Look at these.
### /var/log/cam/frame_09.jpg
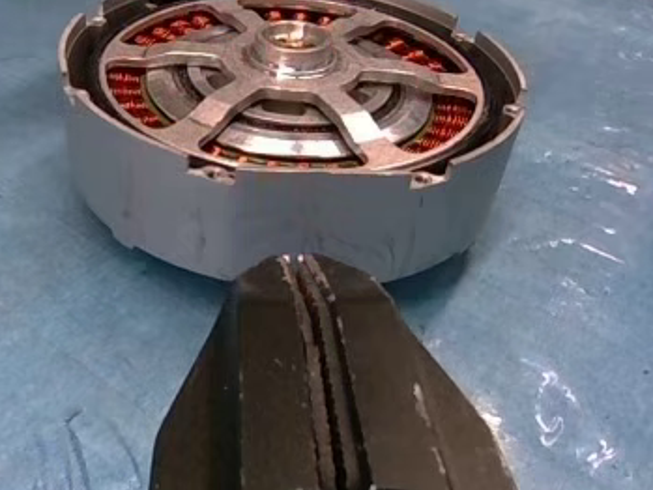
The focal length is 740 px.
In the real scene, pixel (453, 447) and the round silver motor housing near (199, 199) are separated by 68 mm, point to point.
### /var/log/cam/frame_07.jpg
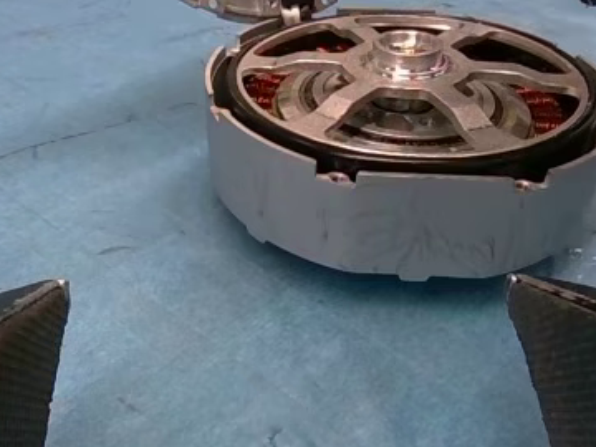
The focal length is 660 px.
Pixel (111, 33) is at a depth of 258 mm.
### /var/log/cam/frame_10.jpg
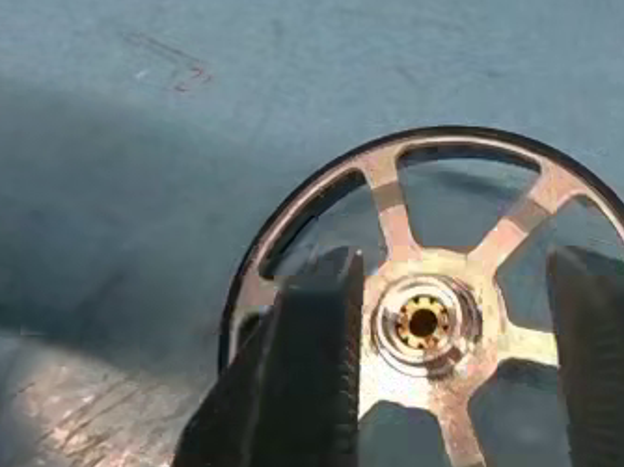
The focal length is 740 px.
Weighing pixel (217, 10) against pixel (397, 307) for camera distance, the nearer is pixel (397, 307).
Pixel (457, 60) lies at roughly 189 mm from the camera.
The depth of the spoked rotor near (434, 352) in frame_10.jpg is 138 mm.
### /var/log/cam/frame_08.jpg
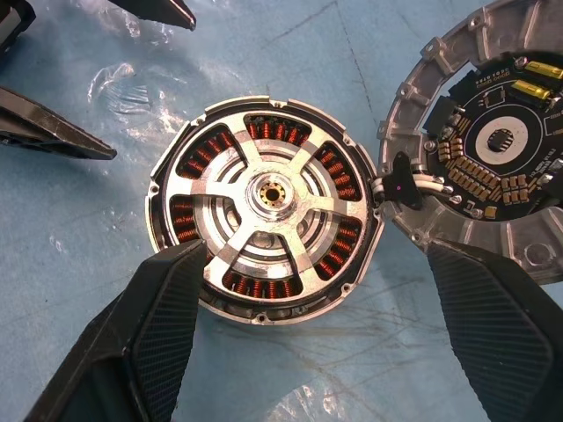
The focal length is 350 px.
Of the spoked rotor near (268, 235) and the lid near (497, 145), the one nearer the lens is the lid.
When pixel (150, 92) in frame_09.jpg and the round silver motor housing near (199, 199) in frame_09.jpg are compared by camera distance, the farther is pixel (150, 92) in frame_09.jpg.
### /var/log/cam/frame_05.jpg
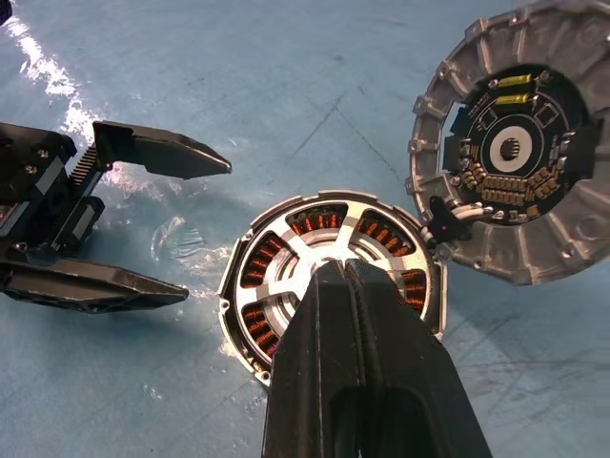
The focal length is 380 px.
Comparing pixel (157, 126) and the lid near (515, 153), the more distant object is pixel (157, 126).
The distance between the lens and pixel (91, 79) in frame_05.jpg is 318 mm.
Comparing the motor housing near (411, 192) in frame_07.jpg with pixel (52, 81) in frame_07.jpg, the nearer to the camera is the motor housing near (411, 192) in frame_07.jpg.
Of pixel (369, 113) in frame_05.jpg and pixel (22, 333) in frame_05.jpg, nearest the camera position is pixel (22, 333) in frame_05.jpg.
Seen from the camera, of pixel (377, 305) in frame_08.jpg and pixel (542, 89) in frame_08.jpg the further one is pixel (377, 305) in frame_08.jpg.
